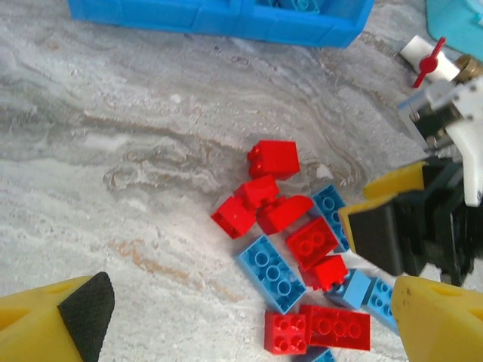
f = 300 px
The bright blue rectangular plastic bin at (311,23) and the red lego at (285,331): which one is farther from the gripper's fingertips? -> the bright blue rectangular plastic bin
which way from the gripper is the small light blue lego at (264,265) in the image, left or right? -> right
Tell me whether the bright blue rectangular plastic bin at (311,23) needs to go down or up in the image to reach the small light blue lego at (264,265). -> down
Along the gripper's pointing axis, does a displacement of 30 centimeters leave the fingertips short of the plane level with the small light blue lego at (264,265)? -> no
